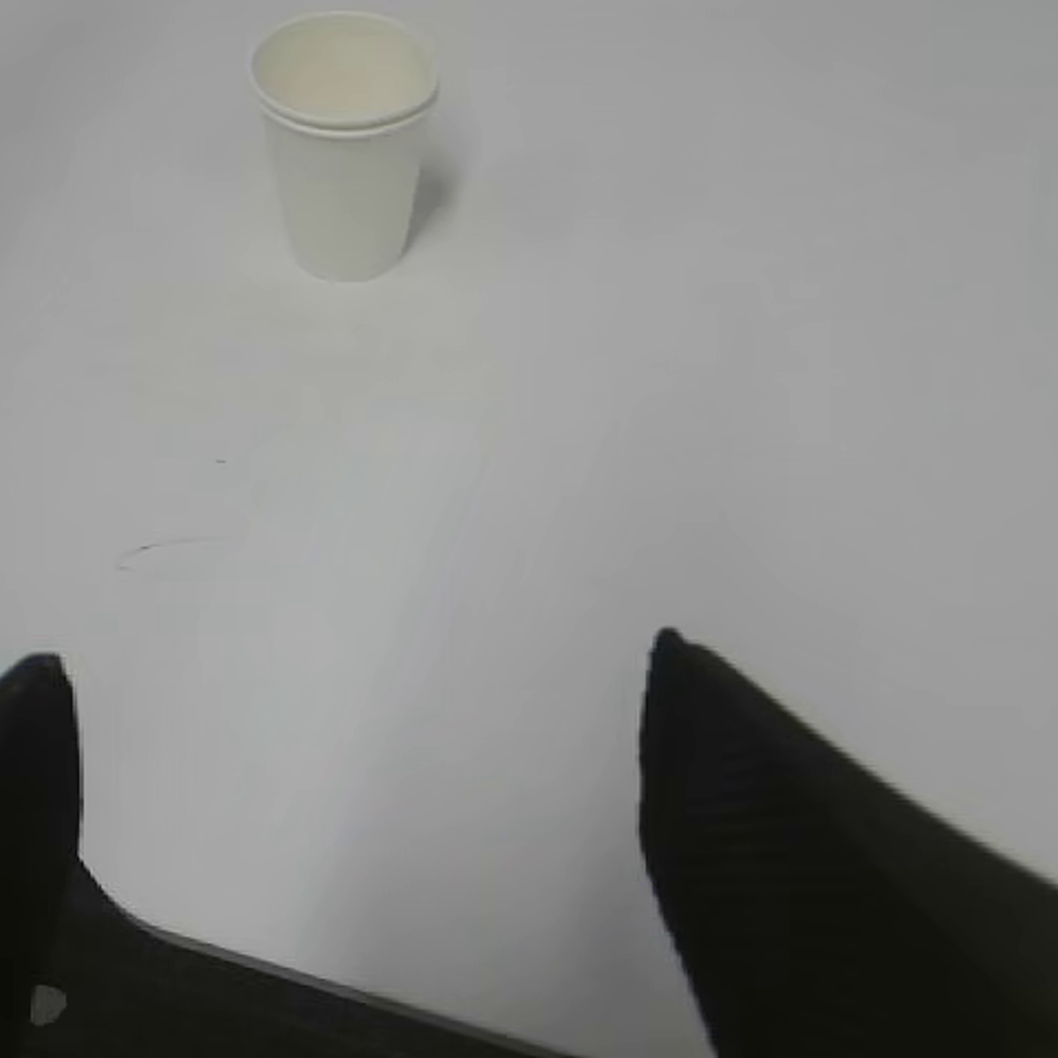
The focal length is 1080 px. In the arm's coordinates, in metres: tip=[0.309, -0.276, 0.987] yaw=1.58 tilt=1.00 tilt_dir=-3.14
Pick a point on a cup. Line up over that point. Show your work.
Cup: pixel (344, 142)
Going straight down, the gripper lands at: (344, 1011)
Offset right in the image ≈ 0.003 m
Offset up in the image ≈ 0.287 m
Image right, in the arm's axes = (cos(yaw), sin(yaw)) = (cos(1.58), sin(1.58)) = (-0.009, 1.000)
Image up, in the arm's axes = (-sin(yaw), cos(yaw)) = (-1.000, -0.009)
Move = offset right * image right + offset up * image up = 0.003 * (-0.009, 1.000) + 0.287 * (-1.000, -0.009) = (-0.287, 0.000) m
Goal = tip + move = (0.309, -0.276) + (-0.287, 0.000) = (0.022, -0.276) m
Length of the move = sqrt((-0.287)^2 + 0.000^2) = 0.287 m
Lined up before the move (within 0.02 m)? 0.287 >= 0.02, so no
